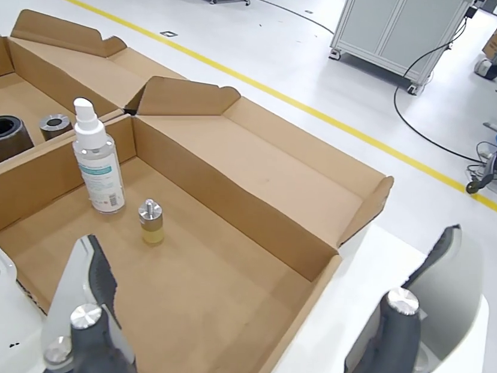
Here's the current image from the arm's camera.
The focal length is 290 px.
Prompt: If the black cylinder at pixel 2,137 is struck on the side facing away from the white dropper bottle at pixel 92,146, which way does it get knocked from the camera's view, left or right?
Response: right

Prompt: If I nudge the black cylinder at pixel 2,137 away from the white dropper bottle at pixel 92,146, which way does it travel in the photo, right or left?
Response: left

